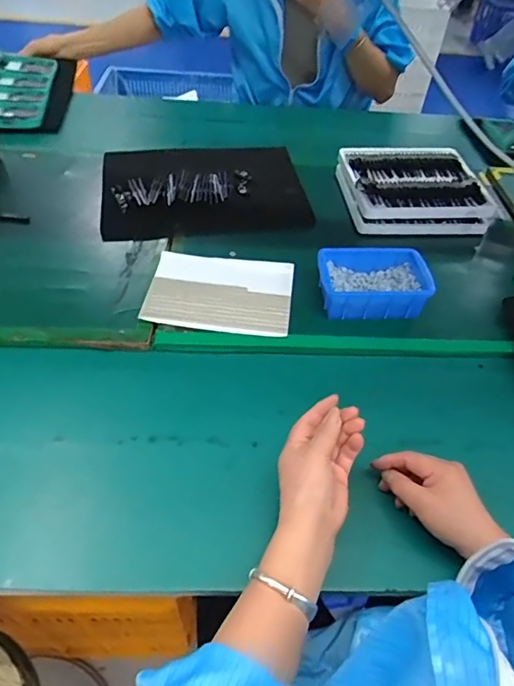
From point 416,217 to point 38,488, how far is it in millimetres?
660

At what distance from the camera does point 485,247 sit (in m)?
0.80

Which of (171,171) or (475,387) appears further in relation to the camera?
(171,171)

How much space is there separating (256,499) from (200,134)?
807mm

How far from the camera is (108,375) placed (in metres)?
0.59

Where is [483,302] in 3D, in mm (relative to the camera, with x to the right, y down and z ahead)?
(331, -59, 692)

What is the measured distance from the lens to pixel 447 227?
79.8 cm

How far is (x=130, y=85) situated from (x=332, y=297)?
6.515 feet

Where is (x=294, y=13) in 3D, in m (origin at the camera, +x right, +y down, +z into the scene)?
(0.083, -0.719, 1.064)

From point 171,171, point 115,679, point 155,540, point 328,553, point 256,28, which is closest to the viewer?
point 328,553

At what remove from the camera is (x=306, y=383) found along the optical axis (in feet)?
1.96

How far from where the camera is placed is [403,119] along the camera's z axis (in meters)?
1.13

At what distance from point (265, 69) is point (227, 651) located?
1.23m

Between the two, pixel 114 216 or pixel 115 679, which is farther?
pixel 115 679

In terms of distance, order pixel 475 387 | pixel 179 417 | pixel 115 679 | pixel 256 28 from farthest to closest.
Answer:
pixel 256 28, pixel 115 679, pixel 475 387, pixel 179 417

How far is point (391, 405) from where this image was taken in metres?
0.60

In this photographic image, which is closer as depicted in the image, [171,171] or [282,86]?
[171,171]

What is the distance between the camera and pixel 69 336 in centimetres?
61.3

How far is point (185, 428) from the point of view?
0.56m

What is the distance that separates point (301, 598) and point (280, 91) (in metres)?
1.19

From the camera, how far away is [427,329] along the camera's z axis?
654mm

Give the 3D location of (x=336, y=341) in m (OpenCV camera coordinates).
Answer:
(0.105, -0.002, 0.628)

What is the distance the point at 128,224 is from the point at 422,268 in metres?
0.45
